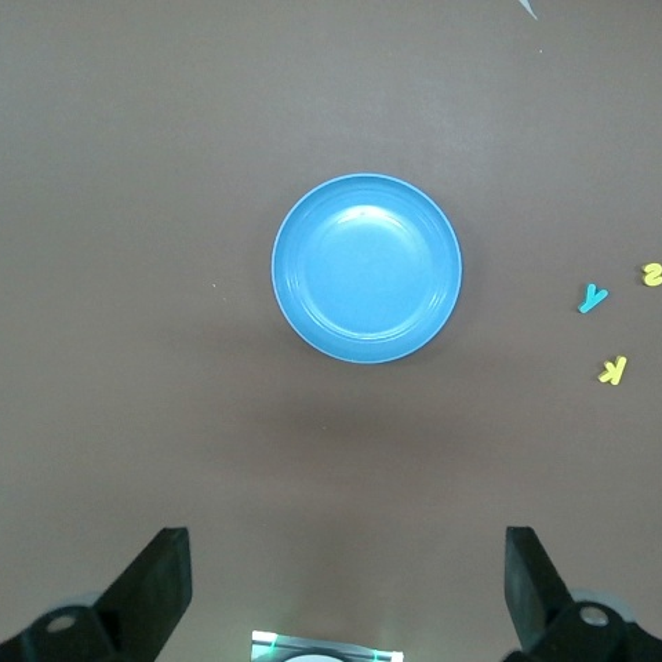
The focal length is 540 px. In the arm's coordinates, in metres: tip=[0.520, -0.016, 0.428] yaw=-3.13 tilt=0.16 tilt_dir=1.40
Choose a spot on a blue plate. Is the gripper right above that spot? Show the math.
Blue plate: pixel (366, 255)
Spot straight below the gripper: (384, 299)
Error right in the image ≈ -0.019 m
Error up in the image ≈ 0.047 m
Image right, in the arm's axes = (cos(yaw), sin(yaw)) = (cos(-3.13), sin(-3.13)) = (-1.000, -0.012)
Image up, in the arm's axes = (-sin(yaw), cos(yaw)) = (0.012, -1.000)
Move = error right * image right + error up * image up = -0.019 * (-1.000, -0.012) + 0.047 * (0.012, -1.000) = (0.020, -0.047) m
Goal = tip + move = (0.520, -0.016) + (0.020, -0.047) = (0.540, -0.063) m
Length of the move = sqrt(0.020^2 + (-0.047)^2) = 0.051 m
Lined up (within 0.02 m)? 0.051 >= 0.02, so no
